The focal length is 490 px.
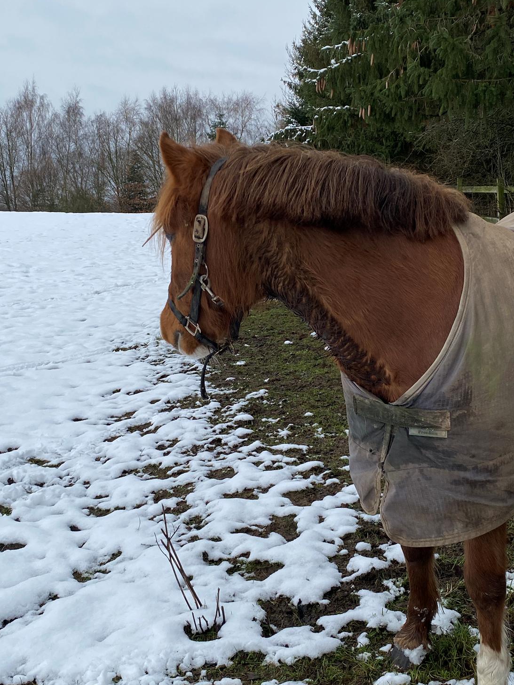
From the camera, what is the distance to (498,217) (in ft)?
28.9

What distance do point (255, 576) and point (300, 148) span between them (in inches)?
80.6

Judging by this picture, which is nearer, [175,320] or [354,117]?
[175,320]

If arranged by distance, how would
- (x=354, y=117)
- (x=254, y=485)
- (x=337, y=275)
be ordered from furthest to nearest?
(x=354, y=117) → (x=254, y=485) → (x=337, y=275)

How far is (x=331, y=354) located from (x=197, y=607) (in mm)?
1417

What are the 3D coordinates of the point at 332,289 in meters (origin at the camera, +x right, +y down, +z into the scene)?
(0.24, -0.17, 1.56)

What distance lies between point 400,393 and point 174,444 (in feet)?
9.60

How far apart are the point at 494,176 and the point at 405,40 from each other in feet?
21.5

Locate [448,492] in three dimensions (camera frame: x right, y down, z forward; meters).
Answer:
(0.58, 0.46, 1.50)

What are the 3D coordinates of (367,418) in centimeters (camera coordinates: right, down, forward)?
(37, 25, 164)

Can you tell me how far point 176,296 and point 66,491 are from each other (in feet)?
7.52

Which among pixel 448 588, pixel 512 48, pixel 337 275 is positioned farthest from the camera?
pixel 512 48

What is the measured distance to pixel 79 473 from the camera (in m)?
3.71

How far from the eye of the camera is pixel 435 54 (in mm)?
5305

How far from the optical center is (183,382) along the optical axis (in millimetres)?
5536

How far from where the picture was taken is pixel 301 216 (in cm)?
153

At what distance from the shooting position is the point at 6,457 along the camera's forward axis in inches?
153

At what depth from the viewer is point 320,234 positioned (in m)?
1.56

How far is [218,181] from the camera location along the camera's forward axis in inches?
64.4

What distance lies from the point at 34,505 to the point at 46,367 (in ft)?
9.92

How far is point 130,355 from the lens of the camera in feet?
21.7

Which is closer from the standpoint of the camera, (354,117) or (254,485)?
(254,485)

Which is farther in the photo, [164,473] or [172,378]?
[172,378]
